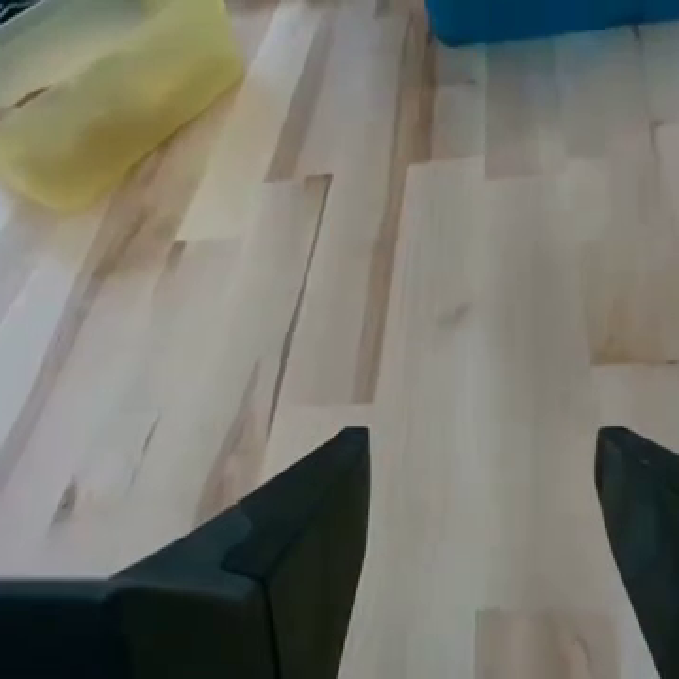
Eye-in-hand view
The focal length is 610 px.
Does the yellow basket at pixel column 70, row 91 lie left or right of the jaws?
left
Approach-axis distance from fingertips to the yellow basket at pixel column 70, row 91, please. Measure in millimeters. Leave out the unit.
285
